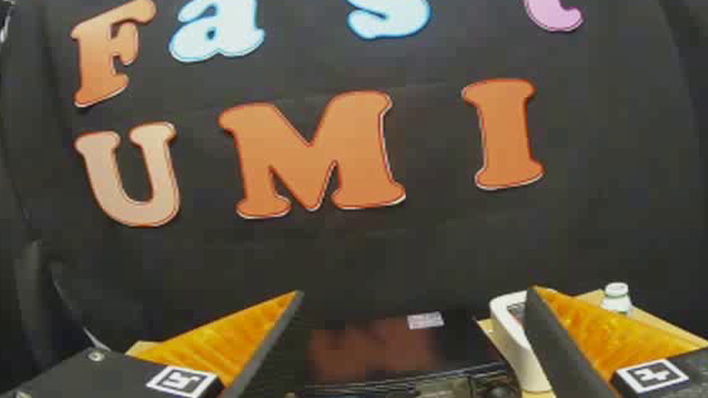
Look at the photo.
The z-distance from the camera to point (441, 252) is 92.3cm.
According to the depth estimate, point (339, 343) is 61.7cm from the camera.
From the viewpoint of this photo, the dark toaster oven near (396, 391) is 44.6cm away.
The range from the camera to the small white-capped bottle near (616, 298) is 56.1cm.
